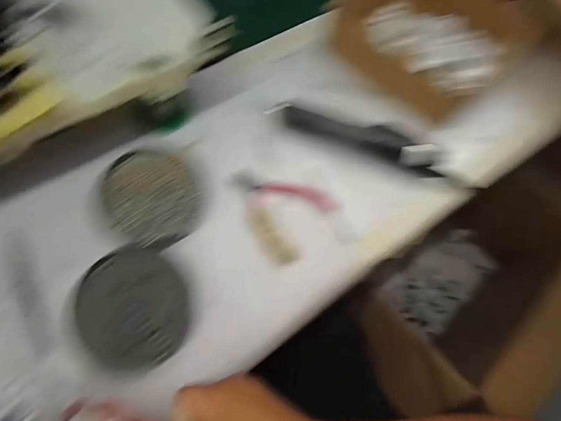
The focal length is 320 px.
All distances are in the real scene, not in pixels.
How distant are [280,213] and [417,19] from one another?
366 mm

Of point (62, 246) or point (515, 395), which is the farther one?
point (515, 395)

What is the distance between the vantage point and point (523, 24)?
0.413 m

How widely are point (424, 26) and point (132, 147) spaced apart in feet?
1.450

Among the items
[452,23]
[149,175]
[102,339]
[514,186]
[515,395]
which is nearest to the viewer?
[102,339]

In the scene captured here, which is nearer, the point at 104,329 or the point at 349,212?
the point at 104,329

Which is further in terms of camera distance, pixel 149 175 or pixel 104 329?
pixel 149 175

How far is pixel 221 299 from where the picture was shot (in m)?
0.316

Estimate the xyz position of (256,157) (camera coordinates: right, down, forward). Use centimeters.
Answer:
(-2.9, -6.4, 38.4)

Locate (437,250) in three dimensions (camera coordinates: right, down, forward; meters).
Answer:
(0.522, 0.133, 1.051)

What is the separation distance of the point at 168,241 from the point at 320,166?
0.196m

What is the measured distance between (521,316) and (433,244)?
12.32 inches

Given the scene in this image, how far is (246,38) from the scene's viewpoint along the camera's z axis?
54.4cm

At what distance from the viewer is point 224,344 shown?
308mm

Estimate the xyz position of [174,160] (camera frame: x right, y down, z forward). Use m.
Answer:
(-0.122, -0.058, 0.365)

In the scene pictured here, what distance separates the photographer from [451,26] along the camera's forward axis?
17.89 inches

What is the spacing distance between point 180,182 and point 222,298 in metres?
0.139

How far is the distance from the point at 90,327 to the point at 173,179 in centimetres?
16.8

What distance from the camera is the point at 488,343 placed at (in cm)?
86.2

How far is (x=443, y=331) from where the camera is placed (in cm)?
99.2

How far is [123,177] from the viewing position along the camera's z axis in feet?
1.136

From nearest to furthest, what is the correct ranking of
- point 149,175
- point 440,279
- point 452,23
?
point 149,175
point 452,23
point 440,279

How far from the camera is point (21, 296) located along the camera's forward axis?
1.035 ft
